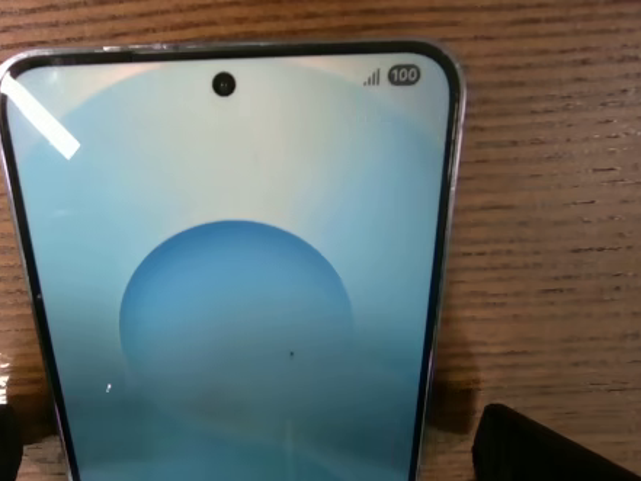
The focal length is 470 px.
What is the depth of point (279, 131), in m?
0.076
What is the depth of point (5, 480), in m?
0.089
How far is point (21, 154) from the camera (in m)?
0.075
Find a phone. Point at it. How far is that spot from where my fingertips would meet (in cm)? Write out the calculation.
Where the fingertips would meet: pixel (247, 430), depth ≈ 9.5 cm
Phone: pixel (230, 172), depth ≈ 7.8 cm
Forward = object depth − fingertip depth = 7.8 − 9.5 = -1.7 cm
Right of the fingertips ≈ -0.3 cm
Down from the fingertips ≈ -4.9 cm
Total distance = √(forward² + right² + down²) = √((-1.7)² + (-0.3)² + (-4.9)²) = 5.2 cm
